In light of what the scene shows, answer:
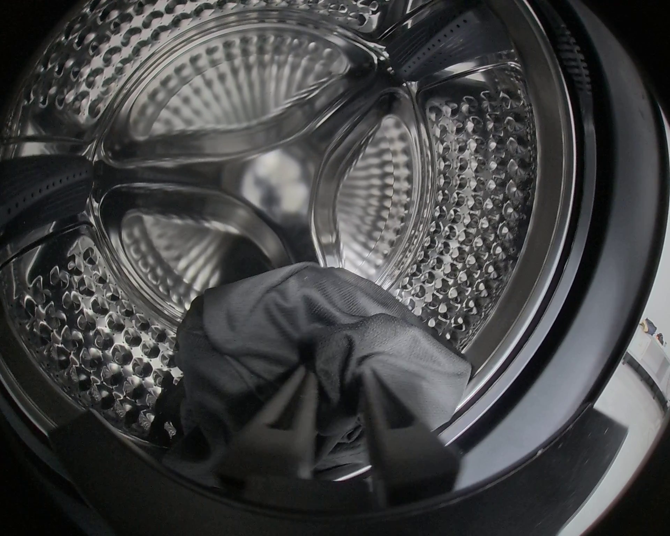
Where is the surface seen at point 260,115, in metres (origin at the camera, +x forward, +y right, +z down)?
(0.147, -0.077, -0.160)

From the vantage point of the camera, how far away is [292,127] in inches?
6.29

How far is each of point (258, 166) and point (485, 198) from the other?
0.26 m

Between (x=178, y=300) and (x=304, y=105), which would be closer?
(x=304, y=105)

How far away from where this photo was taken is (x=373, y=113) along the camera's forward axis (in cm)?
18.3

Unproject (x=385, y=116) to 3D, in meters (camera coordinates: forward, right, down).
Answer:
(0.191, 0.067, -0.200)

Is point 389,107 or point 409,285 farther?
point 409,285

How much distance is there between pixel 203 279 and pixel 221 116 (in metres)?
0.19

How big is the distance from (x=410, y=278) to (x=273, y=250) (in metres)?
0.21

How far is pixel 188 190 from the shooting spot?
0.15 meters

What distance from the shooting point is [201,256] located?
0.19m

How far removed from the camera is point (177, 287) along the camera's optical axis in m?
0.19

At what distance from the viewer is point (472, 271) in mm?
187

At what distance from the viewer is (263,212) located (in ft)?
0.60

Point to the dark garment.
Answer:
(300, 313)

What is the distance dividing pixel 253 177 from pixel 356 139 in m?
0.13

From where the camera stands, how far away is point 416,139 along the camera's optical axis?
0.21 meters

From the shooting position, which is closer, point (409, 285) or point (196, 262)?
point (196, 262)

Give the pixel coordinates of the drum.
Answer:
(231, 83)
